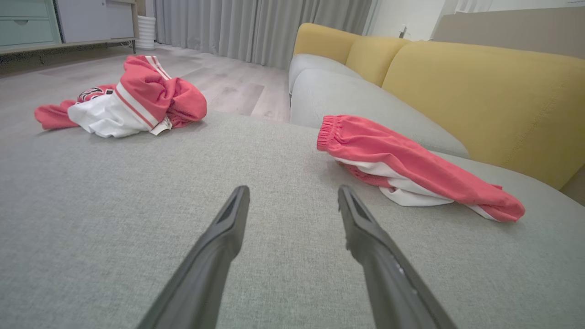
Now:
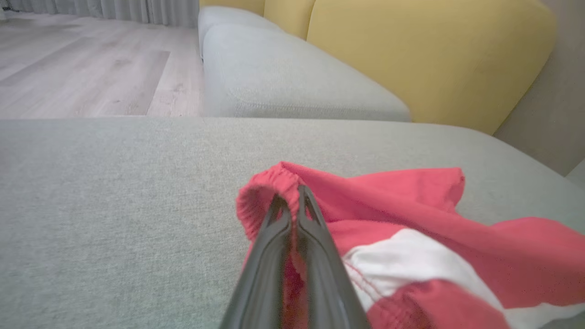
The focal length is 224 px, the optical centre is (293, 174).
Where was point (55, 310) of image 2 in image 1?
[258, 173]
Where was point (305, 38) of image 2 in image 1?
[380, 85]
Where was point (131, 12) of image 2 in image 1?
[239, 53]
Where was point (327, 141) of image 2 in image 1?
hidden
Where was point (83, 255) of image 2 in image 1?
[264, 161]
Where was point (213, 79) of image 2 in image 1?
[304, 107]
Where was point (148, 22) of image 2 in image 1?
[250, 61]
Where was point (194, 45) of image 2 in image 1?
[283, 83]
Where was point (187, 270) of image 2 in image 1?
[308, 176]
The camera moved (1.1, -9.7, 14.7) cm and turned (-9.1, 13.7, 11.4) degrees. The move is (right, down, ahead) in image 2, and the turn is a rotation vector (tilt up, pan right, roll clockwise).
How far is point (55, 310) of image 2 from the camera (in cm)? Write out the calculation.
Match in image 1: (258, 173)
Lens distortion: too large to triangulate
Estimated depth ≈ 10.4 cm
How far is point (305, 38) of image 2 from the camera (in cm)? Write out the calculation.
Match in image 1: (380, 85)
Lens distortion: small
With the camera's turn undone = (380, 85) rotated by (9.1, -13.7, -11.4) degrees = (304, 36)
Parallax in y = 36 − 38 = -2 px, too small to triangulate
Estimated depth ≈ 144.3 cm
